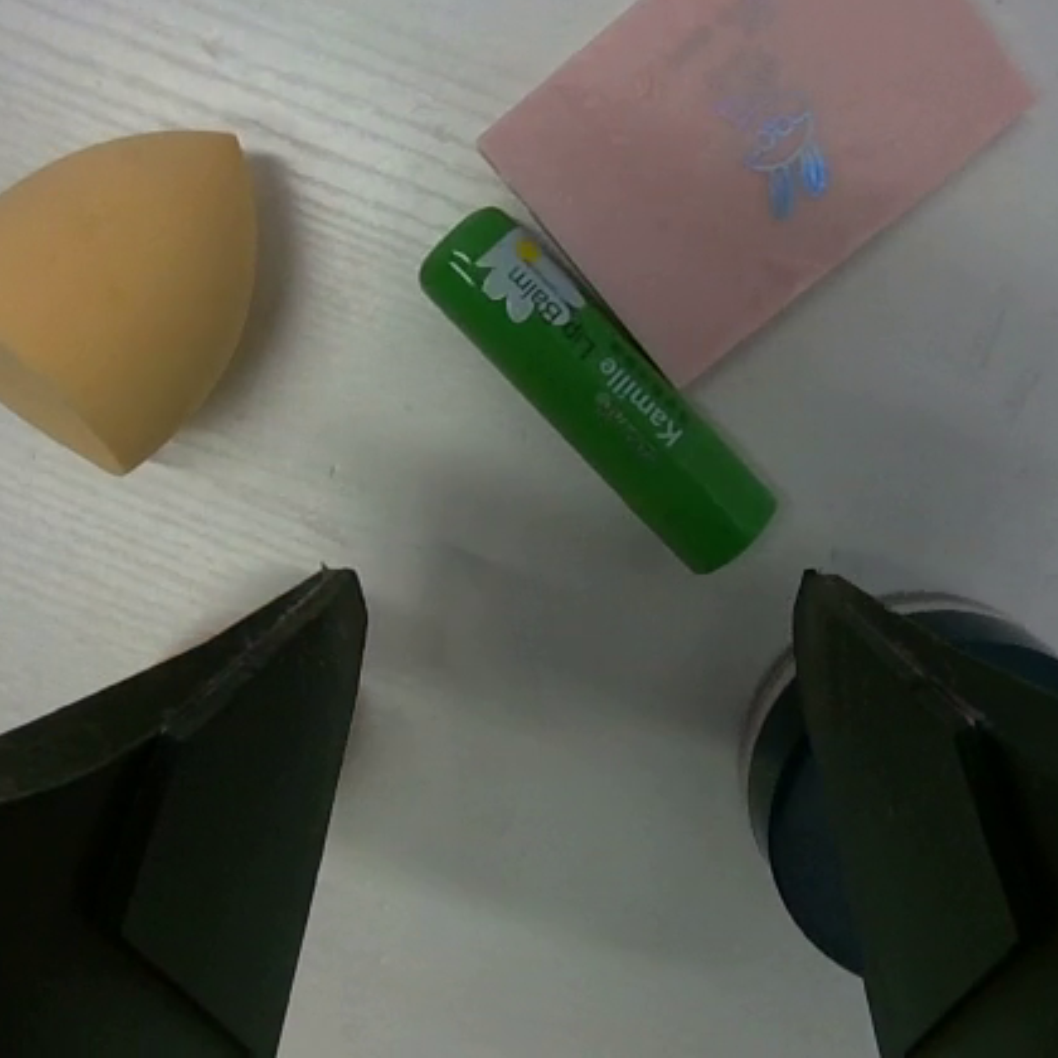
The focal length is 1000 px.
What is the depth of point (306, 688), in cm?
11.9
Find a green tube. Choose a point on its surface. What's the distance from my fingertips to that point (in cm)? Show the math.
Where the fingertips would meet: pixel (573, 588), depth ≈ 14.9 cm
Green tube: pixel (595, 389), depth ≈ 15.4 cm
Forward = object depth - fingertip depth = 15.4 - 14.9 = 0.5 cm
Right of the fingertips ≈ 0.3 cm
Down from the fingertips ≈ -3.0 cm
Total distance = √(forward² + right² + down²) = √(0.5² + 0.3² + (-3.0)²) = 3.1 cm
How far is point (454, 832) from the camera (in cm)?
18.5
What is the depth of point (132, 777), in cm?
7.6
